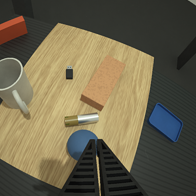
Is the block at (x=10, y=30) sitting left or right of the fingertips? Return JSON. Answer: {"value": "left"}
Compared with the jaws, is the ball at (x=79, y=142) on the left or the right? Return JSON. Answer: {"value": "left"}
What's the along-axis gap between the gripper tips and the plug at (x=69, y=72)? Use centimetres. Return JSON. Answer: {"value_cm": 24.1}
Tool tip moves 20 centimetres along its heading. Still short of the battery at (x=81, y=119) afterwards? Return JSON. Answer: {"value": false}
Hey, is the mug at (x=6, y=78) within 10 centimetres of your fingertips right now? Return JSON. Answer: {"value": false}
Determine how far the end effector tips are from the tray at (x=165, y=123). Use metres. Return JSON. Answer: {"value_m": 0.280}
